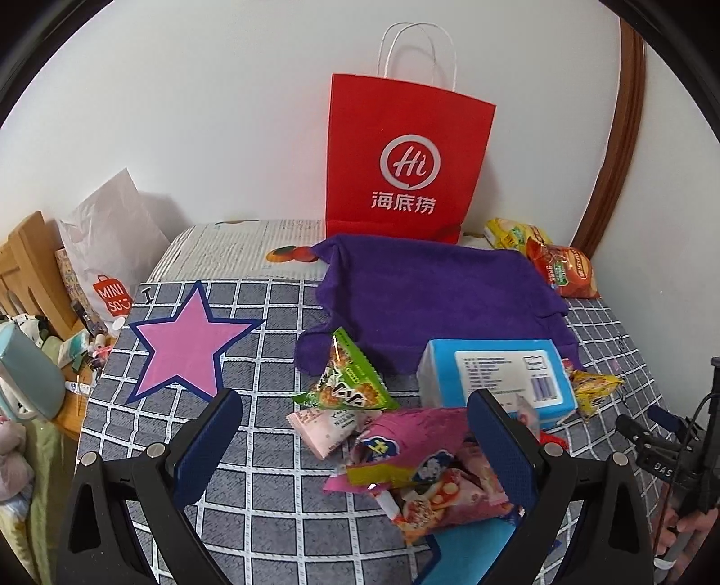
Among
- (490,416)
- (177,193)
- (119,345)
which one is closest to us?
(490,416)

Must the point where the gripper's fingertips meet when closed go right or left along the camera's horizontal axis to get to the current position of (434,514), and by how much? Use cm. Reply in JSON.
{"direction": "right", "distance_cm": 5.2}

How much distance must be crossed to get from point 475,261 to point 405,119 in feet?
0.81

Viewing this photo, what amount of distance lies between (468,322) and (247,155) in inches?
17.47

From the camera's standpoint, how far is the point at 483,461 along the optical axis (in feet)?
0.58

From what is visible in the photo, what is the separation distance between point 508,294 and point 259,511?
0.43m

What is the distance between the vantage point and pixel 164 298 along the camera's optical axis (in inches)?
12.35

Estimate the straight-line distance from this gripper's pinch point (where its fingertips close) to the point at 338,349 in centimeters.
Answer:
7.7

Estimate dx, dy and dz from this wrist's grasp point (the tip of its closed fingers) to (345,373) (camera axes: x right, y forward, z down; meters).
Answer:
(-0.007, 0.072, 0.010)

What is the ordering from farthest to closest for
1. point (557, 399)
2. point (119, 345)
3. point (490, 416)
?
1. point (119, 345)
2. point (557, 399)
3. point (490, 416)

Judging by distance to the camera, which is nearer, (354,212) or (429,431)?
(429,431)

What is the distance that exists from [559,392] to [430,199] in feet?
1.01

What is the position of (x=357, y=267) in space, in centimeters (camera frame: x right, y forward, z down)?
(0.3, 38.8, -6.4)

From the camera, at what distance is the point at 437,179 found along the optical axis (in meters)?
0.35

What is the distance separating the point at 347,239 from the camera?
0.39 m

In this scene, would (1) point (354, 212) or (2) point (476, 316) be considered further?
(1) point (354, 212)

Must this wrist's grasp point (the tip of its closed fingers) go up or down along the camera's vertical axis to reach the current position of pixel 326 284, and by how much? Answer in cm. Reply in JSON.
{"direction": "up", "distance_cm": 6.6}

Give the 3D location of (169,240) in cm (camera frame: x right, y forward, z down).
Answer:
(-39.3, 47.6, -15.2)

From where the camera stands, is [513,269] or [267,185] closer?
[513,269]

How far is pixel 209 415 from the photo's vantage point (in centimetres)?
8.1

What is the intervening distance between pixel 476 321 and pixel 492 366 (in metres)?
0.13

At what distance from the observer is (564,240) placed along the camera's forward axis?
1.941 ft

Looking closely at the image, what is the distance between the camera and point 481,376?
217 millimetres

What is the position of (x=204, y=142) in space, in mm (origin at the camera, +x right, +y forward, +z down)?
(-264, 362, -297)

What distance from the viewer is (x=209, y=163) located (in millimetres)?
392

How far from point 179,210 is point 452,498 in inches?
23.86

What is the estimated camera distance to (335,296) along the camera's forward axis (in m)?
0.30
